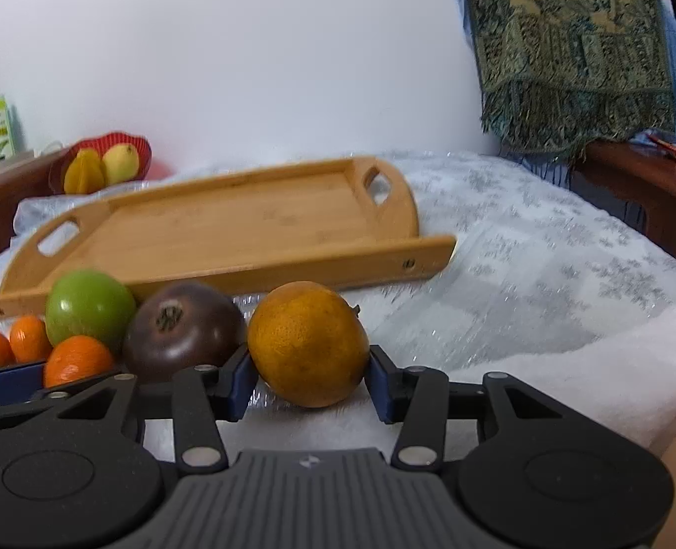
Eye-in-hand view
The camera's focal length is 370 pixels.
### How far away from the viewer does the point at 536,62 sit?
530 millimetres

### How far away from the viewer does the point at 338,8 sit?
607 millimetres

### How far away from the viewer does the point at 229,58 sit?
642 millimetres

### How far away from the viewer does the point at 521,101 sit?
554 millimetres

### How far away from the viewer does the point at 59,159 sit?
568 millimetres

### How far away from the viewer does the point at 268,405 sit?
152 millimetres

